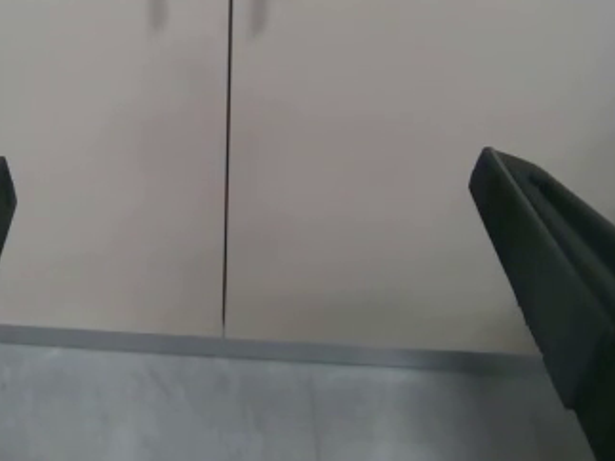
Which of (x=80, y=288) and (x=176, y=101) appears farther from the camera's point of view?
(x=80, y=288)

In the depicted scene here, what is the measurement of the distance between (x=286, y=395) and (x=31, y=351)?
1.205ft

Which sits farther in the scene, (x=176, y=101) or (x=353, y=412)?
(x=353, y=412)

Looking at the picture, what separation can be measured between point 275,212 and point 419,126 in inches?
6.39

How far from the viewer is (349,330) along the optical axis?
773mm

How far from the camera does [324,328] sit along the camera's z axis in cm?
76.9

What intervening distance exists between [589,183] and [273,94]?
311mm

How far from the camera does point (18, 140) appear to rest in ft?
1.79

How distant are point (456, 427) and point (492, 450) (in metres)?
0.05

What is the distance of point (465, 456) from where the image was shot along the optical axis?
830mm

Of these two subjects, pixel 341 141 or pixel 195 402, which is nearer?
pixel 341 141

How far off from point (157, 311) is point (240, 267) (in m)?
0.13

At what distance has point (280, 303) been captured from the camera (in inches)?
28.93

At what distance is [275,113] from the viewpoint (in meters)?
0.55

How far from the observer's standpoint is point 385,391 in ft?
2.89

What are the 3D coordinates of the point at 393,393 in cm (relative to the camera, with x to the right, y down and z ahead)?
(11.1, 21.9, 88.0)

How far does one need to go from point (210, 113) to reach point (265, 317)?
0.29 metres

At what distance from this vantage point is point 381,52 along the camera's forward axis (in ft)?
1.70

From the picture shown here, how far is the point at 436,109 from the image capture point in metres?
0.56

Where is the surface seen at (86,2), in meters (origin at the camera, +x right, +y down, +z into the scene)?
(-0.173, -0.180, 0.463)

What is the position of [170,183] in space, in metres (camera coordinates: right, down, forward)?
(-0.135, -0.046, 0.599)

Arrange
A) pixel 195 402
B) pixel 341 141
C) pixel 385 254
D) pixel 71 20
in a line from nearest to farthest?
pixel 71 20
pixel 341 141
pixel 385 254
pixel 195 402

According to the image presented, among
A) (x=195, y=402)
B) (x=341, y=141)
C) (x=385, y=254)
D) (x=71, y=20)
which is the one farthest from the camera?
(x=195, y=402)
